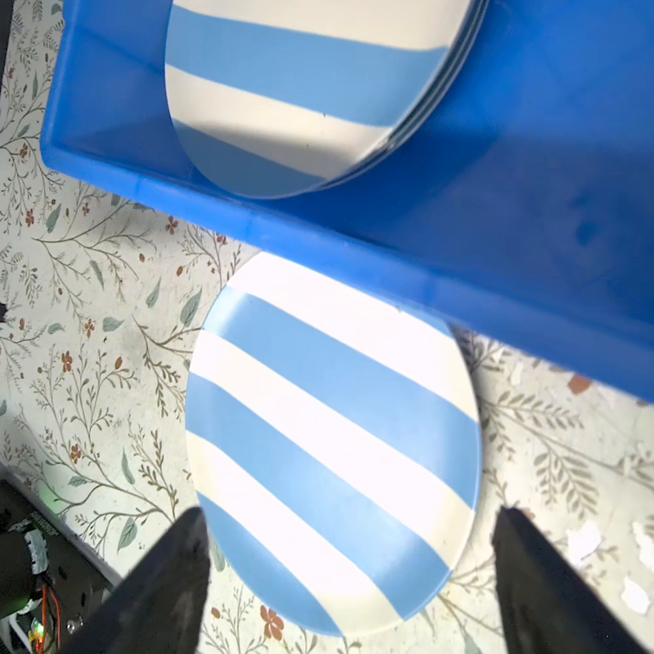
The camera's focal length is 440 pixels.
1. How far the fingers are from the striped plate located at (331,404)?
15.4 centimeters
